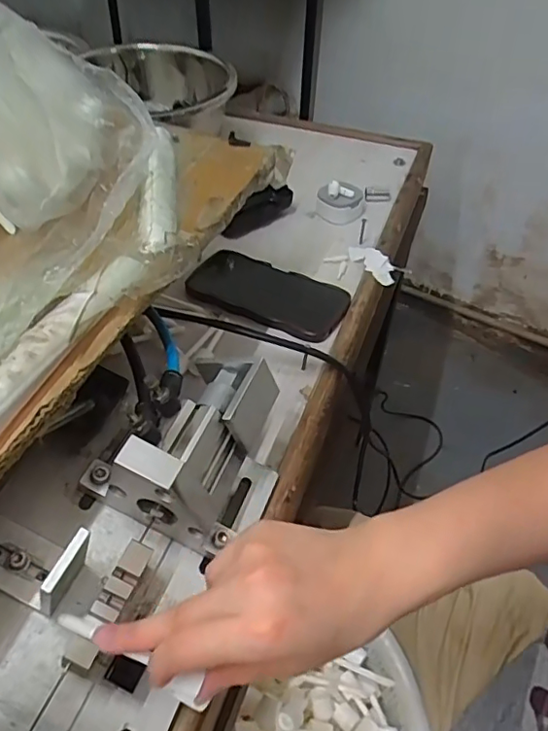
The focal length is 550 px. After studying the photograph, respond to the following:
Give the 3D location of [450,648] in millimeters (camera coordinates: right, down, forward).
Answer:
(152, 243, 471)

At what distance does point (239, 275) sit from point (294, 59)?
3.472 ft

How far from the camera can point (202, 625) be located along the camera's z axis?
25.9 centimetres

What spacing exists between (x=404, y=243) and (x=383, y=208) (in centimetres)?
23.8

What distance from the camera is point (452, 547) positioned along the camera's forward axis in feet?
0.96

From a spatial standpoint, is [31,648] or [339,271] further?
[339,271]

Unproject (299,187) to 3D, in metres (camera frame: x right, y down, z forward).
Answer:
(0.034, -0.235, 0.721)

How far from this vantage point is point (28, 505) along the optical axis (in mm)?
350

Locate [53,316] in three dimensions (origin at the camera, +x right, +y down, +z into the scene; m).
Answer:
(-0.130, -0.029, 0.324)

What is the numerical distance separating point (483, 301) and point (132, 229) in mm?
1367

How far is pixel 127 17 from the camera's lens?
169.8 centimetres

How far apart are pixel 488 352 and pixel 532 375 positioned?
13.7 centimetres

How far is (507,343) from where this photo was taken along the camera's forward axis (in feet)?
5.08

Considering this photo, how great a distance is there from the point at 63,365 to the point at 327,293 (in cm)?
32.9

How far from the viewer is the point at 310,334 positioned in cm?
54.3

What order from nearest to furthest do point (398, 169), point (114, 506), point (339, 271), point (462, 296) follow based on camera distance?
point (114, 506), point (339, 271), point (398, 169), point (462, 296)

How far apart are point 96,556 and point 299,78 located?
1.43m

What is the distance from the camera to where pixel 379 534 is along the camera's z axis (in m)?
0.29

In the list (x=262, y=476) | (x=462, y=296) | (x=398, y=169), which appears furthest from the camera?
(x=462, y=296)

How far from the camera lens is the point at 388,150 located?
0.83m

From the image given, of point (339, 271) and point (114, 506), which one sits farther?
point (339, 271)

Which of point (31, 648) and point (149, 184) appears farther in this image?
point (149, 184)

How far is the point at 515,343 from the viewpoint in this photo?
153.9 centimetres
